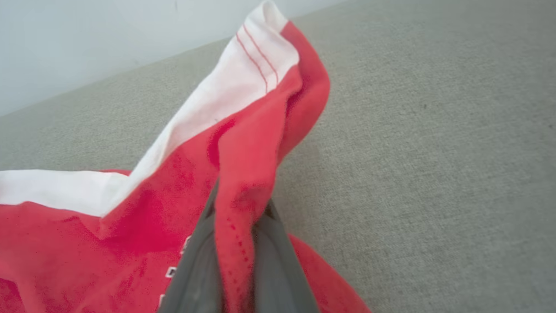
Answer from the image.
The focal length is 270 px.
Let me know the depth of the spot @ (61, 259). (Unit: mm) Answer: 139 mm
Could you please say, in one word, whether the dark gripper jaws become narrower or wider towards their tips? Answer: Narrower
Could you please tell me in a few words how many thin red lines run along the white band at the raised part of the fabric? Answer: Two lines
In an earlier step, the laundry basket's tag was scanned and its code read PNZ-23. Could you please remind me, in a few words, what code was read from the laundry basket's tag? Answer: PNZ-23
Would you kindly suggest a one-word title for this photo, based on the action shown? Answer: Grasping
